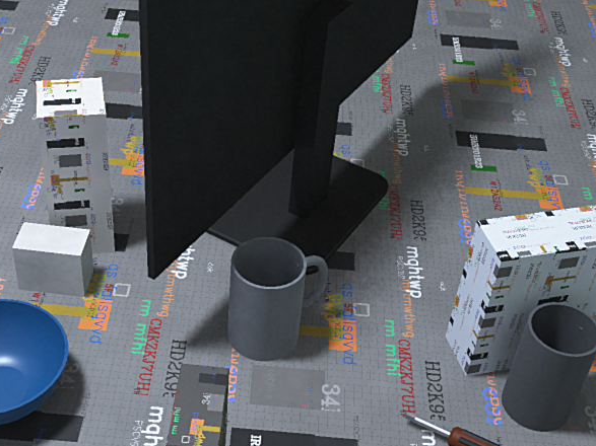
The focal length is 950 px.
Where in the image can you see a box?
(570, 268)

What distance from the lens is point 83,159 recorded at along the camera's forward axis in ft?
3.303

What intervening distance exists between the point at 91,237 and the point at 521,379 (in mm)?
497

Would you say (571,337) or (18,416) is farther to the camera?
(571,337)

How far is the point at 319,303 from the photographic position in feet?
3.499

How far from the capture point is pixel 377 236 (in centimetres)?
116.1

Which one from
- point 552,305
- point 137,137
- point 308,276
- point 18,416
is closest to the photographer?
point 18,416

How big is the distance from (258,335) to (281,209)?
24.0 centimetres

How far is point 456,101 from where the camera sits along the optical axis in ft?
4.595

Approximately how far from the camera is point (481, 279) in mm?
939

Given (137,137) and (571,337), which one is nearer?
(571,337)

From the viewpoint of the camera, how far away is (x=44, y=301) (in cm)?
103.4

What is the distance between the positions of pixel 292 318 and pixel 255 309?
0.046 m

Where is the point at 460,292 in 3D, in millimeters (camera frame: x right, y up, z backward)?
(168, -72, -991)

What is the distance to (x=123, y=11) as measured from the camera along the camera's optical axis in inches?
60.15

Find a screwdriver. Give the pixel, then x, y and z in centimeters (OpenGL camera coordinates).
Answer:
(466, 442), at (16.1, -21.0, -91.5)

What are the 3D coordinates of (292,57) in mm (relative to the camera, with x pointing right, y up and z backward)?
(-5, 175, -1003)

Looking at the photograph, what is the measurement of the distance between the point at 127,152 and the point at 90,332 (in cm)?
32.2

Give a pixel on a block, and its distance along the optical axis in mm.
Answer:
(53, 259), 1010 mm

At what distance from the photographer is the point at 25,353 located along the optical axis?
0.962 meters

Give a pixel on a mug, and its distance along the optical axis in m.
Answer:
(269, 309), 0.945 m
